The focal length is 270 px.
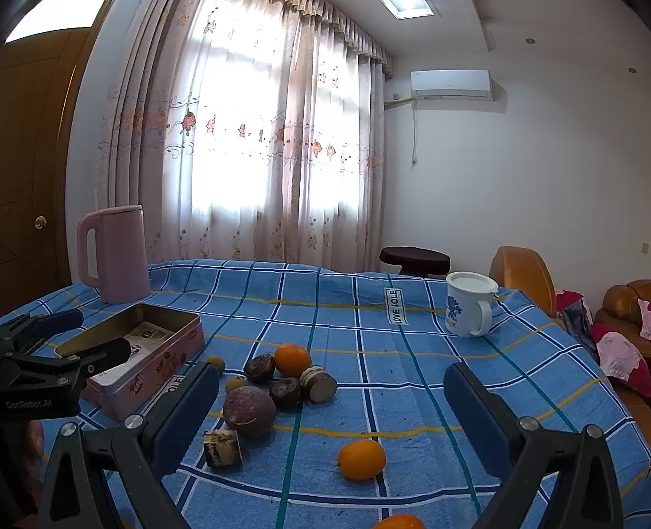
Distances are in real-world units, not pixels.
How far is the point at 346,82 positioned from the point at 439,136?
1.030 meters

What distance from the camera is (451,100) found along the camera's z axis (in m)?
2.101

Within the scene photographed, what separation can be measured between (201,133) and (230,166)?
0.834ft

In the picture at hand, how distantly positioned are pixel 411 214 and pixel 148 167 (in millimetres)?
2287

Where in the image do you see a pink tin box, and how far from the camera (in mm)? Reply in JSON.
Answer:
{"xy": [144, 361], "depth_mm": 238}

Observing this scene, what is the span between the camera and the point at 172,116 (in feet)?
3.330

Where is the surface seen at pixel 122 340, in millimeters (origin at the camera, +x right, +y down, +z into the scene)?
(-136, 48, 138)

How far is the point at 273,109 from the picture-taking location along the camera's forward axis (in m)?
1.423

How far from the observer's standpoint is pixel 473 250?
7.379 feet

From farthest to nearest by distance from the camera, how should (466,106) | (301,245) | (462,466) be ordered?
(466,106), (301,245), (462,466)

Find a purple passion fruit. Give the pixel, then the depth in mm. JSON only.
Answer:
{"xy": [249, 410], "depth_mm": 200}

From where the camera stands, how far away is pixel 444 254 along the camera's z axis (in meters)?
2.198

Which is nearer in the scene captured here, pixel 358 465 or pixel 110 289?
pixel 358 465

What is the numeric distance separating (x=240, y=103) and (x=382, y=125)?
155.5 cm

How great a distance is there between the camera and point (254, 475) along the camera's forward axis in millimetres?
167

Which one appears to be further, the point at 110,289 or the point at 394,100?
the point at 394,100

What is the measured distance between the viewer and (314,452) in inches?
7.80

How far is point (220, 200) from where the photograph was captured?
1.350 metres

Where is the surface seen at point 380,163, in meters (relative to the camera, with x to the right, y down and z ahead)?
(0.521, -0.972, 2.448)
